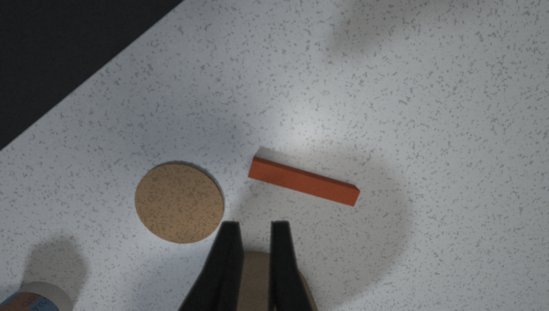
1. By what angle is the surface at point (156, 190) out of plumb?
around 90 degrees
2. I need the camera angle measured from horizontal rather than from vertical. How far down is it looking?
around 75 degrees
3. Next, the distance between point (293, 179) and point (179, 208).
around 12.9 cm
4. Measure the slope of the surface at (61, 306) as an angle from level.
around 89 degrees
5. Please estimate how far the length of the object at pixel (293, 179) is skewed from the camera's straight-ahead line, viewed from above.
around 72 degrees
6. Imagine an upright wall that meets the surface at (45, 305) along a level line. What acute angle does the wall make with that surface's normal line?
around 90 degrees
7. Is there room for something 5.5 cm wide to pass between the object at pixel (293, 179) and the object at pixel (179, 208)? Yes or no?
no
